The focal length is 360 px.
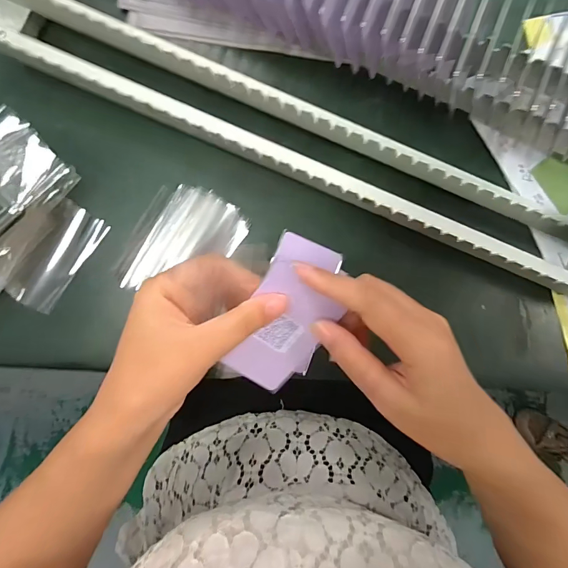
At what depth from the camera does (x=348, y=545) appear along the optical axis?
25.1 cm

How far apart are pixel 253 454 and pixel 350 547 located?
15.3 centimetres

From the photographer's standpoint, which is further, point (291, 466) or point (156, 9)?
point (291, 466)

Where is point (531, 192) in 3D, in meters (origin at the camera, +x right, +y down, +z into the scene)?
(0.222, -0.084, 0.318)

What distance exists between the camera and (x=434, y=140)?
311 millimetres

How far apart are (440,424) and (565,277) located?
193 mm

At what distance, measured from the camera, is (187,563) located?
22.4cm

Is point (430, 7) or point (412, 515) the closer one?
point (430, 7)

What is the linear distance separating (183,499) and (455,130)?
1.449 feet

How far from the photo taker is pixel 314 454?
0.383 m

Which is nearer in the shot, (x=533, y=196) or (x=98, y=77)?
(x=98, y=77)

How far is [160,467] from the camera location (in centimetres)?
42.1

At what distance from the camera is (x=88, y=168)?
0.290 m

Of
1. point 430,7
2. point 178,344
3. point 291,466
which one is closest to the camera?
point 178,344

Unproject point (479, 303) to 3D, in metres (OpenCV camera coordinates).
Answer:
(0.174, 0.016, 0.324)

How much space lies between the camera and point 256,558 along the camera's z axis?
226 mm

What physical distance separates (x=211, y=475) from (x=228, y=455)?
24mm

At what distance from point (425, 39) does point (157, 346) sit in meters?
0.329

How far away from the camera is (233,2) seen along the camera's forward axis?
238 mm

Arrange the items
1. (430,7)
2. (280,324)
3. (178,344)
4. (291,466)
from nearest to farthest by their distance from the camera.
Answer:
(178,344)
(280,324)
(430,7)
(291,466)

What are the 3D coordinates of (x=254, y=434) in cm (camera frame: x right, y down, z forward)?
(-3.1, 15.8, 39.9)

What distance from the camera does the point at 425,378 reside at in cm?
19.8

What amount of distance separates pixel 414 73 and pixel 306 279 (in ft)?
0.728
